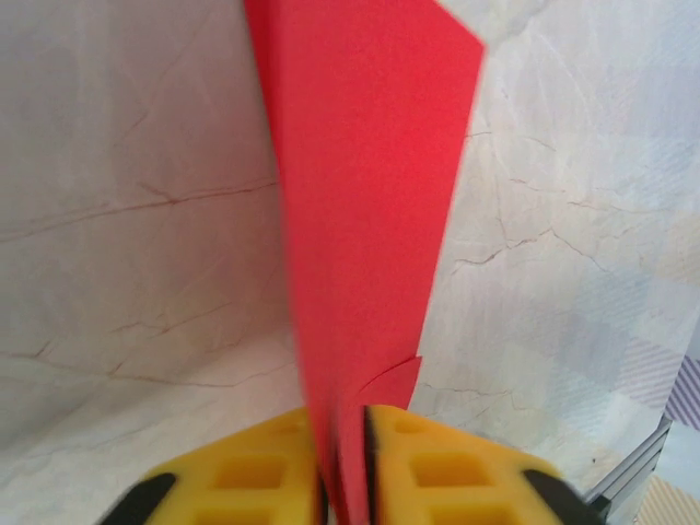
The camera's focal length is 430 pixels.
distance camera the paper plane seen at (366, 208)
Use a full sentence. The estimated depth of the paper plane seen at (366, 208) from the camera is 114 millimetres.
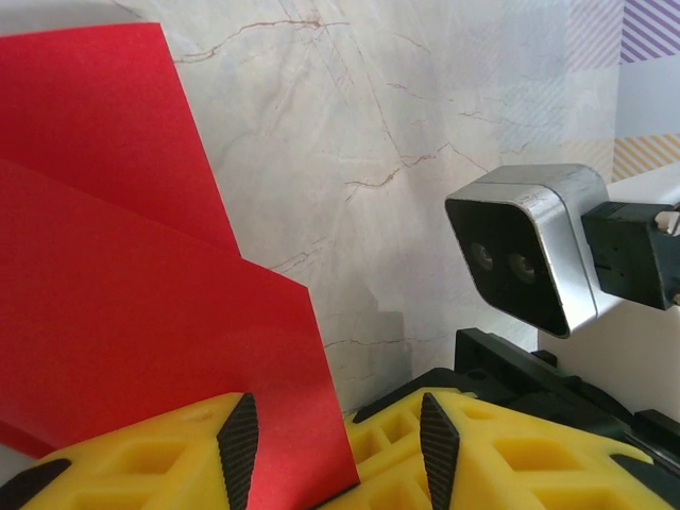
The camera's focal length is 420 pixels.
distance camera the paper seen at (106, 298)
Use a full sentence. The estimated depth of the paper seen at (106, 298) from the camera is 73 millimetres.
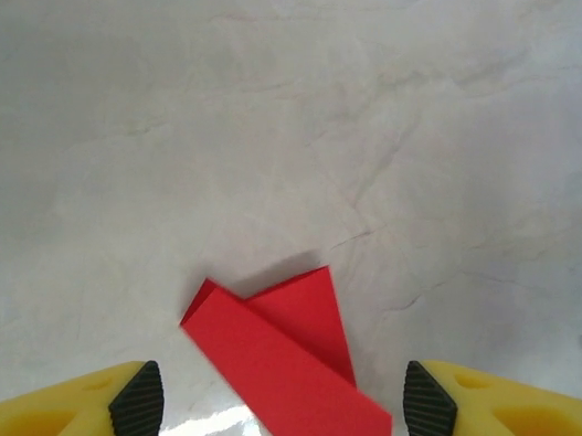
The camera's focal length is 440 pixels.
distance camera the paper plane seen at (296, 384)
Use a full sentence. The estimated depth of the paper plane seen at (296, 384) from the camera is 198 millimetres.
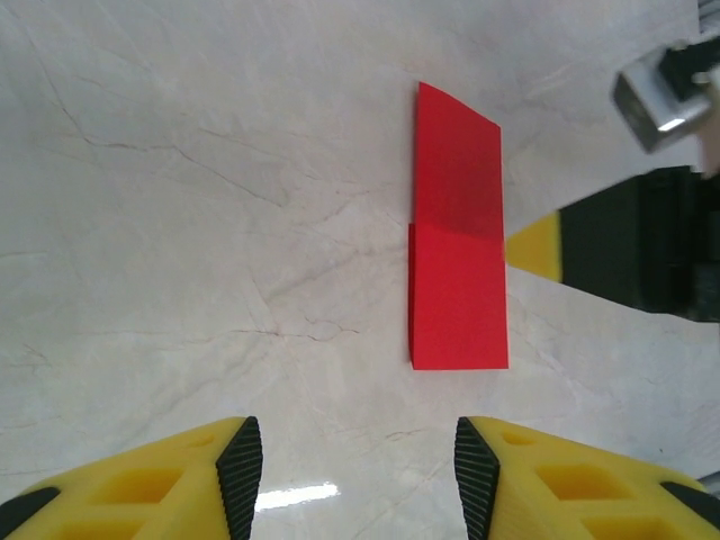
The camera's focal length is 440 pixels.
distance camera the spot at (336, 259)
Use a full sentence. The estimated depth of the spot at (336, 259) from the camera is 254 millimetres.
